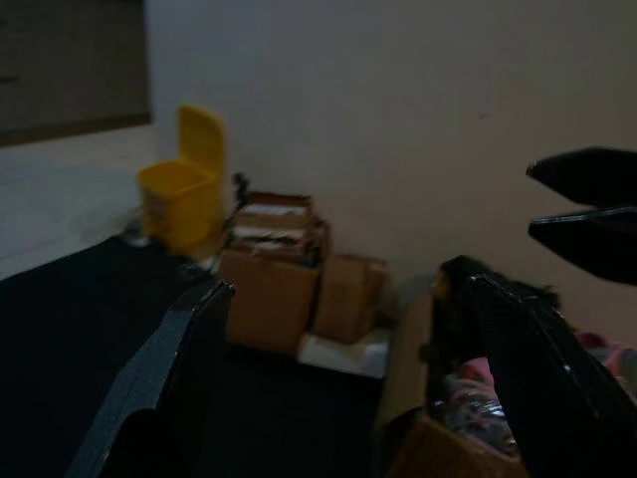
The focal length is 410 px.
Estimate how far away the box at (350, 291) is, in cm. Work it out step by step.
Actual size ≈ 21.0 cm
Endpoints: (342, 341), (357, 257)
Size in pixels = √((357 − 342)² + (341 − 257)²) = 85 px
Depth = focal length × actual size ÷ size in pixels = 410 × 21.0 ÷ 85 = 101.3 cm
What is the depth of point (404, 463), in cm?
69.4
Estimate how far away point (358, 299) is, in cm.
97.5
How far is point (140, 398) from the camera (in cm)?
6.6
